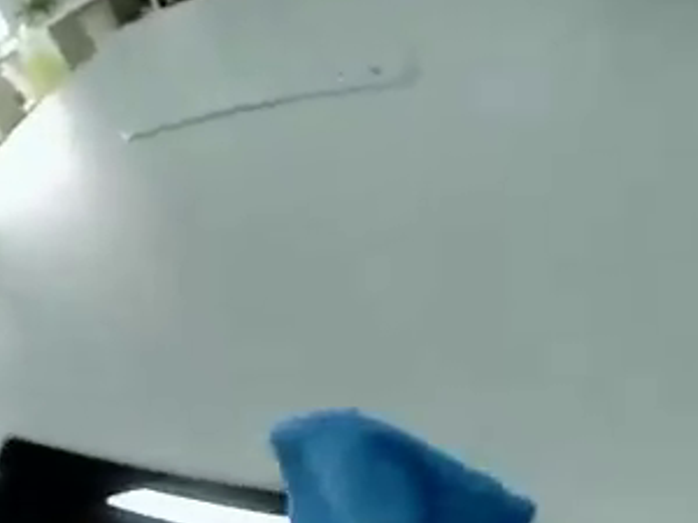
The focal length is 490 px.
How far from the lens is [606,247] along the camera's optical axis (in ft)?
0.757

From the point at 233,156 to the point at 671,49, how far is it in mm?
406

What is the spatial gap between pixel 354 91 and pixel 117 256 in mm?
233

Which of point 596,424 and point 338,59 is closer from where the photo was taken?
point 596,424

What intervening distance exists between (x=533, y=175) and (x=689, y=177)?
10.2cm

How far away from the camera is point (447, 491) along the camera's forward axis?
0.106m

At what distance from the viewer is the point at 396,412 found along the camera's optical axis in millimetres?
202

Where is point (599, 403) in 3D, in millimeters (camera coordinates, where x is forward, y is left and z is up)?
(179, -104, -56)

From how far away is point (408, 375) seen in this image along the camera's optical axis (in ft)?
0.699

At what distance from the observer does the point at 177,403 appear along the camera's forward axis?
9.35 inches

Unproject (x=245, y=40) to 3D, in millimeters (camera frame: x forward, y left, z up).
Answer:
(596, 138, 297)

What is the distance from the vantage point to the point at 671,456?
0.504 feet

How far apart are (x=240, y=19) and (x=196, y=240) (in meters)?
0.517

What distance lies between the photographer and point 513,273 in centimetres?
23.5

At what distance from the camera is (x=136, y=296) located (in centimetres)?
30.5

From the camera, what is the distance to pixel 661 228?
9.02 inches

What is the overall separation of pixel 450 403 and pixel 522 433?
0.034 meters

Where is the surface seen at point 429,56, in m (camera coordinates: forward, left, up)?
(0.419, -0.070, 0.190)

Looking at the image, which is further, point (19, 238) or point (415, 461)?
point (19, 238)

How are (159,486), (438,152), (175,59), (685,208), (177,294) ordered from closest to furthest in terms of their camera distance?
(159,486) < (685,208) < (177,294) < (438,152) < (175,59)

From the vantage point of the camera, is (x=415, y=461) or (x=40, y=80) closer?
(x=415, y=461)

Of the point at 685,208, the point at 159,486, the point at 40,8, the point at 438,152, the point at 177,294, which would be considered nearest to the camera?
the point at 159,486

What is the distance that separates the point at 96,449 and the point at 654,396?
28.2cm
